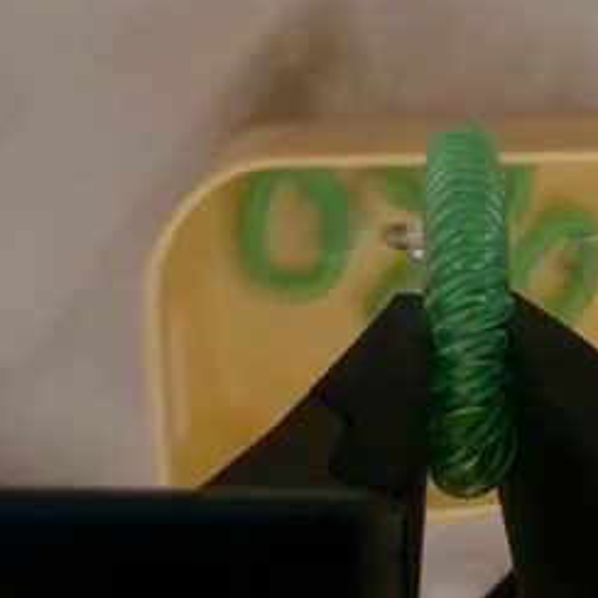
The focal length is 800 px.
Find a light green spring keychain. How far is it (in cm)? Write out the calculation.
Position in the image: (469, 234)
Opposite edges: (440, 134), (474, 497)
Size in the image = √((474 − 440)² + (497 − 134)²) = 365 px
Real size ≈ 4.6 cm
Depth = focal length × real size ÷ size in the image = 800 × 4.6 ÷ 365 = 10.1 cm
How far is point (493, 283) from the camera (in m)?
0.092
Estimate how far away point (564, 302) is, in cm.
30.4
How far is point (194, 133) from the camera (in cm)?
26.2
